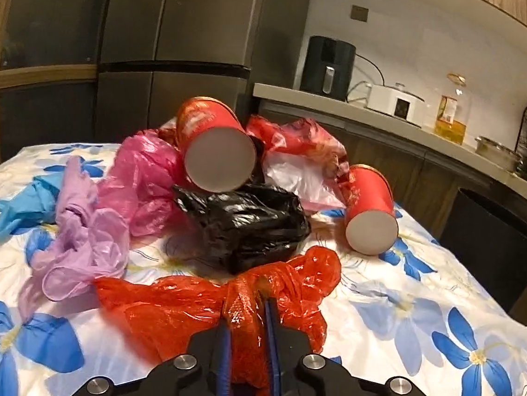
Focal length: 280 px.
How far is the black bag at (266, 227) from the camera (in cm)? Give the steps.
Physical size ≈ 7.4 cm
Edge pixels: (202, 230), (309, 226)
Size in pixels = sqrt((309 - 202)^2 + (230 - 226)^2) = 107 px
Distance = focal length * physical size / size in pixels = 280 * 7.4 / 107 = 19.4 cm
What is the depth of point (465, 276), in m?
0.307
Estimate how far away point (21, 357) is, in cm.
10.0
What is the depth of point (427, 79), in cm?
106.7
